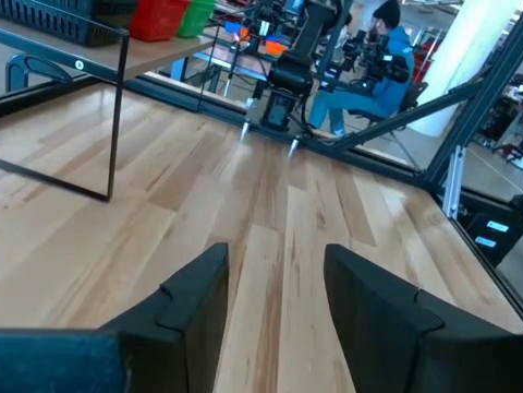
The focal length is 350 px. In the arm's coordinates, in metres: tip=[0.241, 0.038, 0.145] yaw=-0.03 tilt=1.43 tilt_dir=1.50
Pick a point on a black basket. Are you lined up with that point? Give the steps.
Black basket: pixel (60, 21)
Going straight down, the gripper lands: below the picture
Gap right in the picture ≈ -0.191 m
Gap up in the picture ≈ 0.262 m
Picture right, in the arm's axes = (cos(yaw), sin(yaw)) = (cos(-0.03), sin(-0.03)) = (1.000, -0.030)
Picture up, in the arm's axes = (-sin(yaw), cos(yaw)) = (0.030, 1.000)
Move = gap right × picture right + gap up × picture up = -0.191 × (1.000, -0.030) + 0.262 × (0.030, 1.000) = (-0.183, 0.268) m
New position = tip + move = (0.241, 0.038) + (-0.183, 0.268) = (0.058, 0.306) m
Distance to move = √((-0.183)² + 0.268²) = 0.325 m
Lined up (within 0.02 m)? 0.325 ≥ 0.02, so no
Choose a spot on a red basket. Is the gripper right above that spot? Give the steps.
Red basket: pixel (155, 23)
Going straight down, the gripper lands: below the picture
Gap right in the picture ≈ -0.143 m
Gap up in the picture ≈ 0.411 m
Picture right, in the arm's axes = (cos(yaw), sin(yaw)) = (cos(-0.03), sin(-0.03)) = (1.000, -0.030)
Picture up, in the arm's axes = (-sin(yaw), cos(yaw)) = (0.030, 1.000)
Move = gap right × picture right + gap up × picture up = -0.143 × (1.000, -0.030) + 0.411 × (0.030, 1.000) = (-0.131, 0.415) m
New position = tip + move = (0.241, 0.038) + (-0.131, 0.415) = (0.110, 0.453) m
Distance to move = √((-0.131)² + 0.415²) = 0.435 m
Lined up (within 0.02 m)? 0.435 ≥ 0.02, so no
